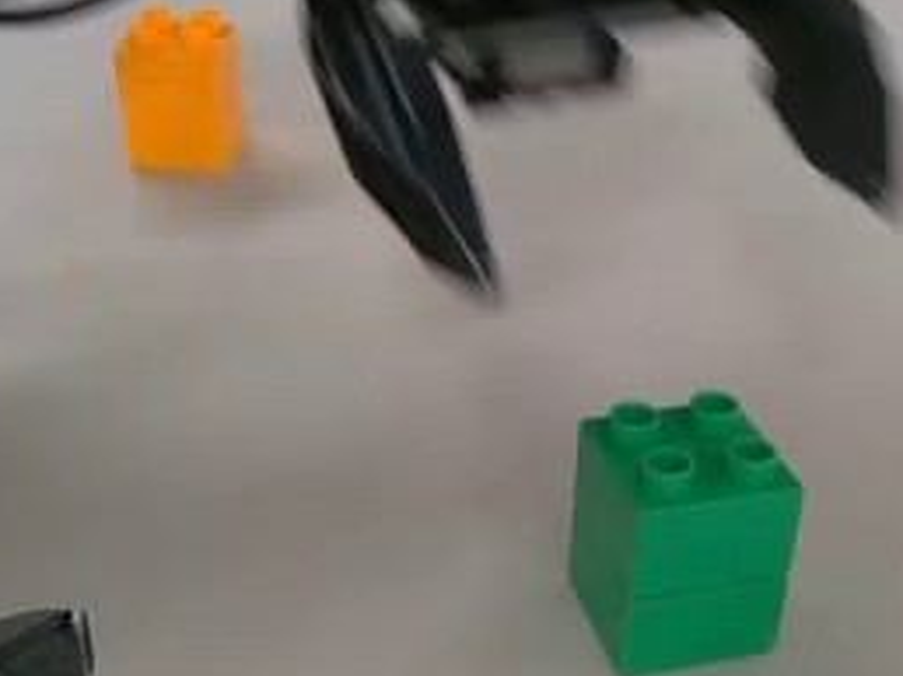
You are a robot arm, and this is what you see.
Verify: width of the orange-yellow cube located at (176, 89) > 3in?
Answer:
no
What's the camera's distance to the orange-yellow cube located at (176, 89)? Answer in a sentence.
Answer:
Looking through the camera, the orange-yellow cube located at (176, 89) is about 406mm away.
